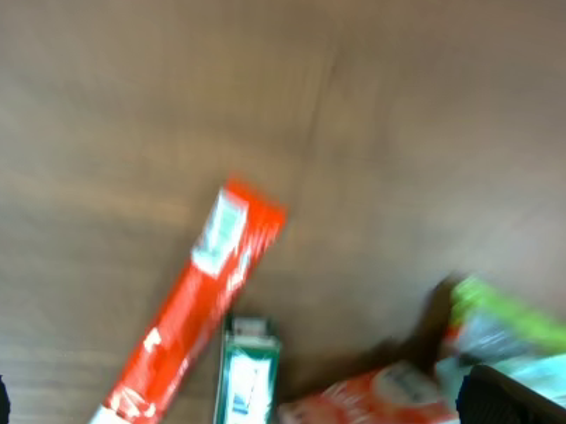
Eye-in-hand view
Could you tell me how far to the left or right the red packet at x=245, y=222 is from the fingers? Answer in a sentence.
Relative to the jaws, the side-to-side position of the red packet at x=245, y=222 is 0.5 cm to the right.
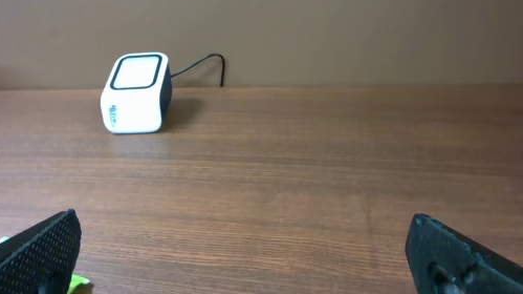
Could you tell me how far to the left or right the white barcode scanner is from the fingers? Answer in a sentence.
Relative to the jaws, the side-to-side position of the white barcode scanner is 15.6 cm to the left.
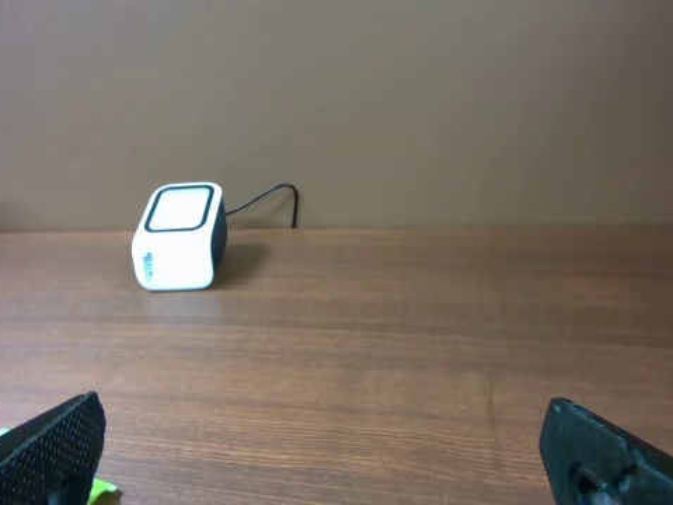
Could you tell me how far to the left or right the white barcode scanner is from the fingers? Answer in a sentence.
Relative to the jaws, the side-to-side position of the white barcode scanner is 15.6 cm to the left.
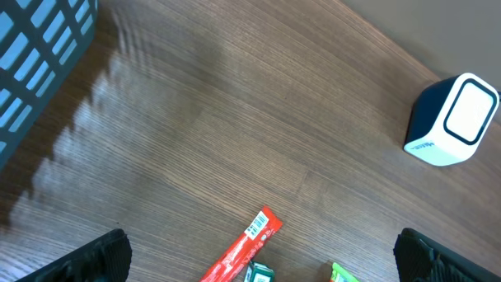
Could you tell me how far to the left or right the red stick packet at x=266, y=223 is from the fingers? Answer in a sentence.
Relative to the jaws, the side-to-side position of the red stick packet is 0.3 cm to the right.
